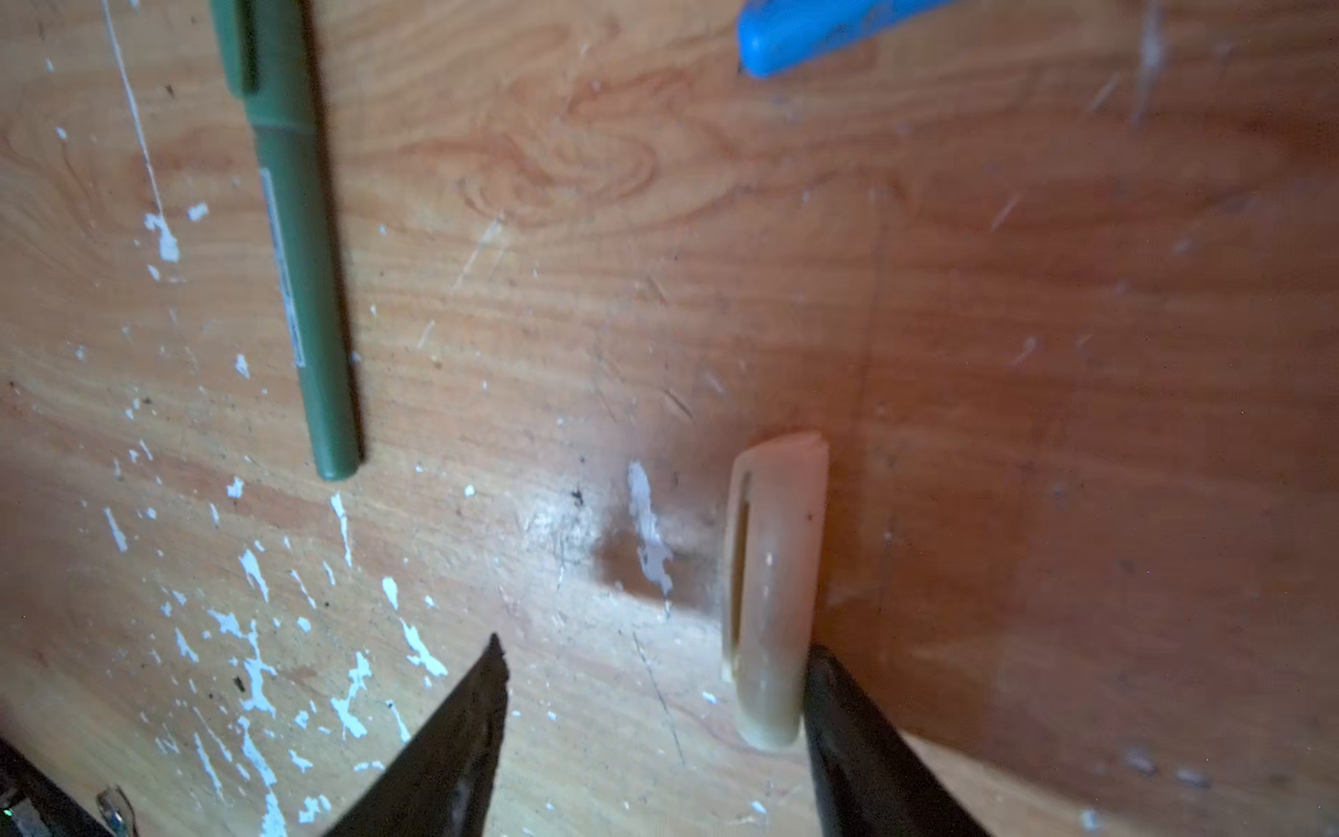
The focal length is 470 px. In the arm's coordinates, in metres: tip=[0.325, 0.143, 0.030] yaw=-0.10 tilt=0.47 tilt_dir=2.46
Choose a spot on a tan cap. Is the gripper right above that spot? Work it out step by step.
Tan cap: pixel (775, 580)
Going straight down, the gripper lands at: (672, 628)
Offset right in the picture ≈ 0.023 m
Offset up in the picture ≈ 0.023 m
Picture right, in the arm's axes = (cos(yaw), sin(yaw)) = (cos(-0.10), sin(-0.10)) = (0.995, -0.100)
Picture up, in the arm's axes = (-sin(yaw), cos(yaw)) = (0.100, 0.995)
Move = offset right · picture right + offset up · picture up = 0.023 · (0.995, -0.100) + 0.023 · (0.100, 0.995) = (0.025, 0.021) m
Goal = tip + move = (0.325, 0.143) + (0.025, 0.021) = (0.350, 0.164) m
Distance to move = √(0.025² + 0.021²) = 0.033 m
Lined up (within 0.02 m)? 0.033 ≥ 0.02, so no
